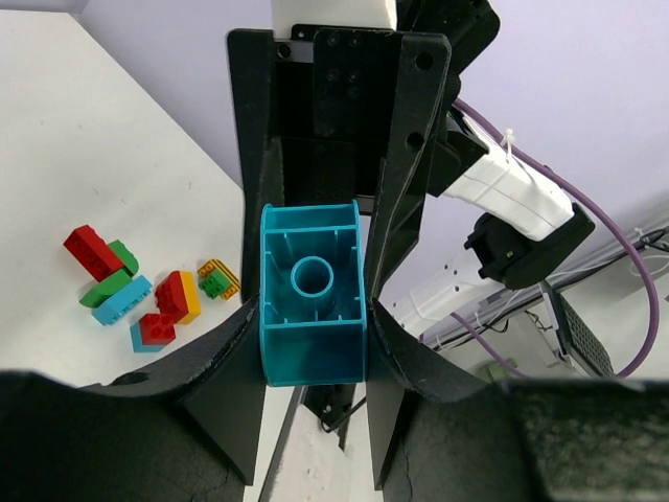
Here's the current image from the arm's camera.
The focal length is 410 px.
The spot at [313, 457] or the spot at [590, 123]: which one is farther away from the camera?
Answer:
The spot at [590, 123] is farther.
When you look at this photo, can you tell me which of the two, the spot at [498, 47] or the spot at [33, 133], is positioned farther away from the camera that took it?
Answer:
The spot at [498, 47] is more distant.
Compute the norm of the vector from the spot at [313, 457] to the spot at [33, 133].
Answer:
Somewhere around 574 millimeters.
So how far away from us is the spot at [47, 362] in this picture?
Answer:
391 millimeters from the camera.
